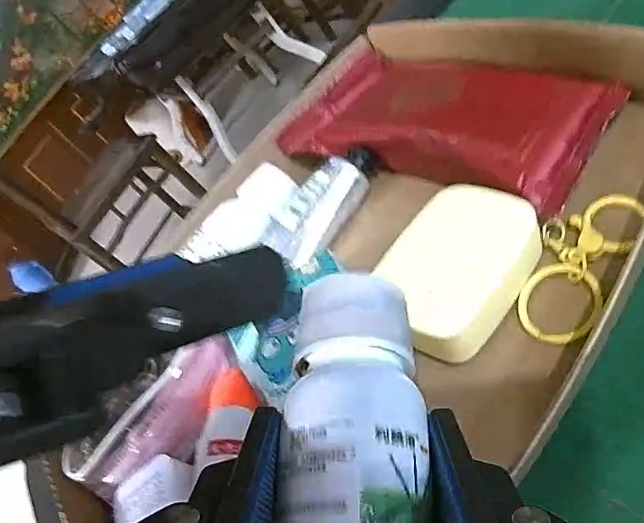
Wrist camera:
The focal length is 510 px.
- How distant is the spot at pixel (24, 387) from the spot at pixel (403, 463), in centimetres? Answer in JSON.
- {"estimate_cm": 7.0}
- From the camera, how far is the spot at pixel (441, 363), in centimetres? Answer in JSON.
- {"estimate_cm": 17.0}
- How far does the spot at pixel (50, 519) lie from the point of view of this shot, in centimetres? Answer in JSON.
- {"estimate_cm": 24.5}
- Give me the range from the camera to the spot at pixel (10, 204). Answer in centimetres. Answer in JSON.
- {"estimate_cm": 235.9}
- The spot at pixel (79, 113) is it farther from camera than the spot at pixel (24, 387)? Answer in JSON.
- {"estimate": true}
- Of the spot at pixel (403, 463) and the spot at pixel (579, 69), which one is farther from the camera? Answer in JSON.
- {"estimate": "spot at pixel (579, 69)"}
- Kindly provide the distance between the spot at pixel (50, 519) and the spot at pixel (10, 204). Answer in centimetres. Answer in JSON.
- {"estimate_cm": 264.5}
